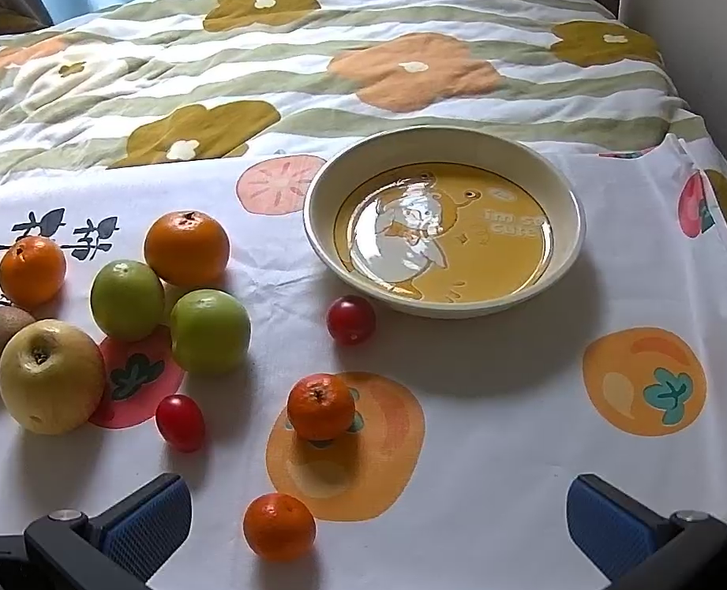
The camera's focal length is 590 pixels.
Range to the white printed cloth seen at (492, 454)? No need to be exact. Approximately 323 millimetres.
quick q: the surface at (576, 229) under 200 millimetres from the cam? No.
Nearer to camera: the surface at (360, 238), or the big yellow apple seen at (50, 375)? The big yellow apple seen at (50, 375).
Report the depth value at the surface at (148, 379). No need to be exact. Approximately 369 millimetres.
what is distance of the surface at (484, 417) to the camera
No need to be exact. Approximately 339 millimetres.
What's the range from the camera to the surface at (27, 407)? No need to be exact. Approximately 309 millimetres.
Distance from camera to the surface at (535, 277): does it exceed 200 millimetres? Yes.
Given 200 millimetres, is the surface at (72, 474) nearer the camera than that? No.
